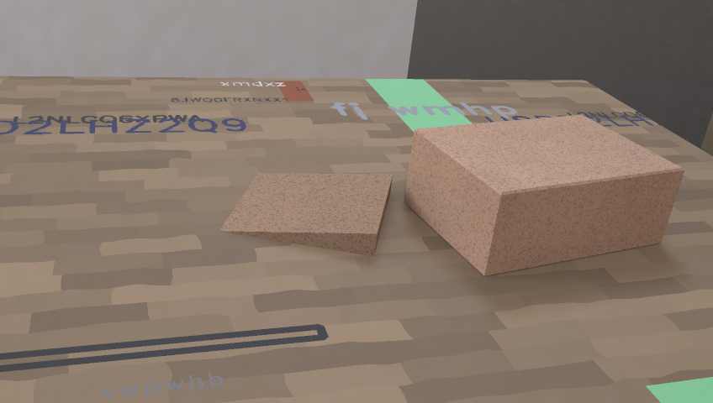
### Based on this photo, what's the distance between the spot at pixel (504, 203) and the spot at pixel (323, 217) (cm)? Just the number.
6.8

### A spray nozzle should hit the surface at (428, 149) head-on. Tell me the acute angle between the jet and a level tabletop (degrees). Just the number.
0

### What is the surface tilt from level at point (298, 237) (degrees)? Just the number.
89

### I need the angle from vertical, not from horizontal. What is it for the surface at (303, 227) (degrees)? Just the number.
81

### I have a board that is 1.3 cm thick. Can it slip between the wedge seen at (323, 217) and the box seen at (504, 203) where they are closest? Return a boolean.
False

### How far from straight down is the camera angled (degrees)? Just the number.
63

